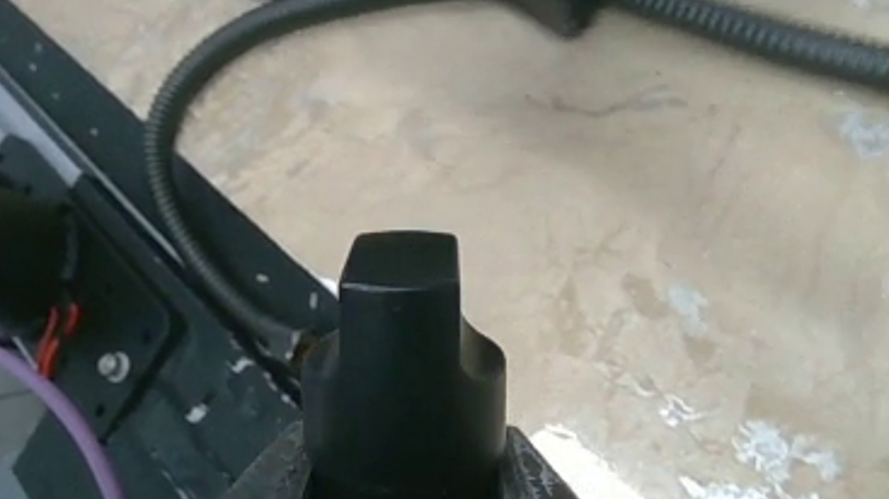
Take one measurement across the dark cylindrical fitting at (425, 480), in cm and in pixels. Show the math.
True size ≈ 2.2 cm
Edge pixels: (313, 480), (495, 480)
Size in pixels = 495 - 313 = 182 px
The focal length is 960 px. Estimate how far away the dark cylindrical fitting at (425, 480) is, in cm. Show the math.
Depth = focal length × true size / size in pixels = 960 × 2.2 / 182 = 11.6 cm
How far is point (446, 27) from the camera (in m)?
0.369
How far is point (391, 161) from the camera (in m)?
0.370
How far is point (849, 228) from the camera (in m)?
0.266
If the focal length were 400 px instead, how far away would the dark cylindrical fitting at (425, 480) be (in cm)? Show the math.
Depth = focal length × true size / size in pixels = 400 × 2.2 / 182 = 4.8 cm
